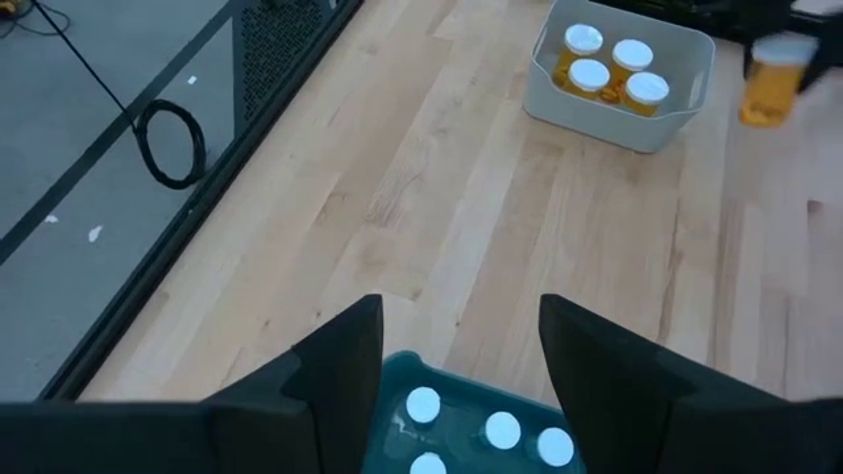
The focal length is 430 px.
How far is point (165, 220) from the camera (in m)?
1.40
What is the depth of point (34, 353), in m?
1.21
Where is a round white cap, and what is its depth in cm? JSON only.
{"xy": [502, 423], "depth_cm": 32.5}
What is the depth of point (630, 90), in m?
0.47
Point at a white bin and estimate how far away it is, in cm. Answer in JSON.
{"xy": [682, 46], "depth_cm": 51.2}
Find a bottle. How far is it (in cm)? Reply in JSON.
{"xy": [783, 52], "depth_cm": 35.3}
